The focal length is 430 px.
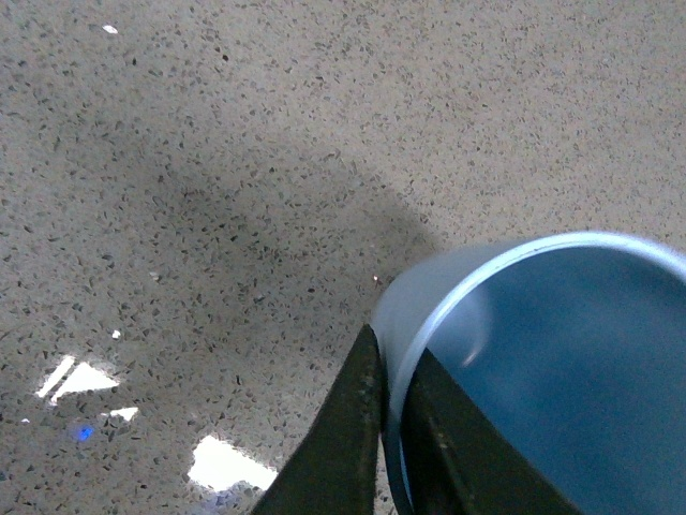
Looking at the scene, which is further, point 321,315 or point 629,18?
point 629,18

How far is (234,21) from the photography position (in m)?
0.180

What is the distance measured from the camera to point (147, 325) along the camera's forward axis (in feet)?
0.514

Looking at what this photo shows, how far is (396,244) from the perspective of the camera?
0.652 feet

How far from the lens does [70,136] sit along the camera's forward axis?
152 mm

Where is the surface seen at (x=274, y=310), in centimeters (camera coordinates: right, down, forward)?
(-2.8, 1.9, 17.5)

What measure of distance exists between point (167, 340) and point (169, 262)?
0.029m

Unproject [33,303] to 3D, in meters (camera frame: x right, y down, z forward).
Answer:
(-0.105, 0.013, 0.144)

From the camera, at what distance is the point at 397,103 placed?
0.207 metres

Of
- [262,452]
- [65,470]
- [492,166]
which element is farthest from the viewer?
[492,166]

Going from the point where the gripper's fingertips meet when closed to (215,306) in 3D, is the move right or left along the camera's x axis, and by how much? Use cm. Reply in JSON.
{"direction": "left", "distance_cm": 5.9}

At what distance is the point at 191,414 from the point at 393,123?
0.155 m

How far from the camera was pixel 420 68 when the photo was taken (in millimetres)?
215

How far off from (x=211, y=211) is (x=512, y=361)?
127mm

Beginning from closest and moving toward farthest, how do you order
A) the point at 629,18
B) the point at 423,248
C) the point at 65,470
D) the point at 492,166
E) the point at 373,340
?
the point at 373,340, the point at 65,470, the point at 423,248, the point at 492,166, the point at 629,18

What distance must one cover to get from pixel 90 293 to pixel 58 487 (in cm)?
6.6

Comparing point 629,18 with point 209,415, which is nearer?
point 209,415

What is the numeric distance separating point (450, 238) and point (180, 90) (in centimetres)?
13.7

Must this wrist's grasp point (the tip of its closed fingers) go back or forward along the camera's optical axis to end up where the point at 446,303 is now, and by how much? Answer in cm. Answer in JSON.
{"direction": "back", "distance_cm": 2.6}

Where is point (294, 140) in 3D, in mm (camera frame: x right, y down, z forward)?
(-21, -53, 184)

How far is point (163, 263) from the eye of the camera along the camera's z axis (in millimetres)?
160

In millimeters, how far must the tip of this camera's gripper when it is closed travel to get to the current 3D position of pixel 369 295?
90

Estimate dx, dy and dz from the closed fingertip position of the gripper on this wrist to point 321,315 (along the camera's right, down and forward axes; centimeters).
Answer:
(-1.9, 0.4, 8.0)

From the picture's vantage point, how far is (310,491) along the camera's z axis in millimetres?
57

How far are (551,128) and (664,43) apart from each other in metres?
0.142

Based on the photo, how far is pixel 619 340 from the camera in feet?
0.385

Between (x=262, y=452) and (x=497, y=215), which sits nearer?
(x=262, y=452)
